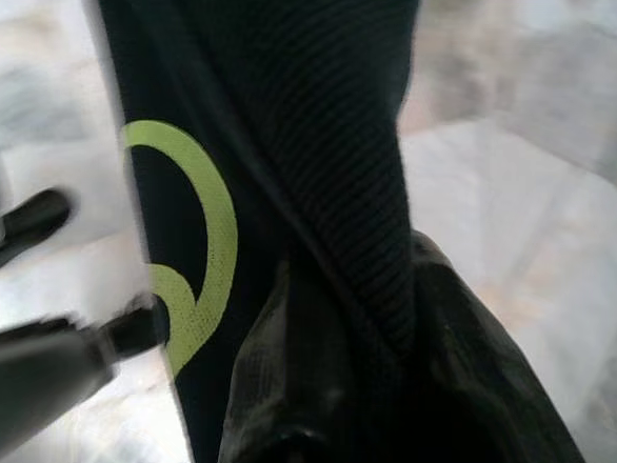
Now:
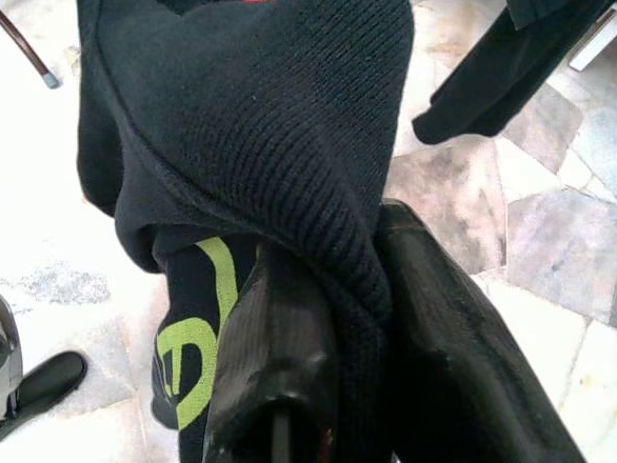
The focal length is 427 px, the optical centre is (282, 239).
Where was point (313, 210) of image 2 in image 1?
moved
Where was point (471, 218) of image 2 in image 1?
[473, 58]
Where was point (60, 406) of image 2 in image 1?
[50, 240]
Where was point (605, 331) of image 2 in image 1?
[593, 180]
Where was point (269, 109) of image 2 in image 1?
moved
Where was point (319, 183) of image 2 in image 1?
moved
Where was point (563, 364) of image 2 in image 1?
[544, 210]
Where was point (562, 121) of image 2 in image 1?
out of view
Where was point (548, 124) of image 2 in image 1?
out of view
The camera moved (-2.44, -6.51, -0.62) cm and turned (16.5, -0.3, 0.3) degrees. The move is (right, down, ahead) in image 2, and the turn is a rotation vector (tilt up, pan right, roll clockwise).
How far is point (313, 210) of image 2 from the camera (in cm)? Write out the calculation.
Match in image 1: it moved, so can't triangulate
Depth: about 6.0 cm
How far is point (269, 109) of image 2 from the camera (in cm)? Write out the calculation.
Match in image 1: it moved, so can't triangulate
Depth: about 6.5 cm
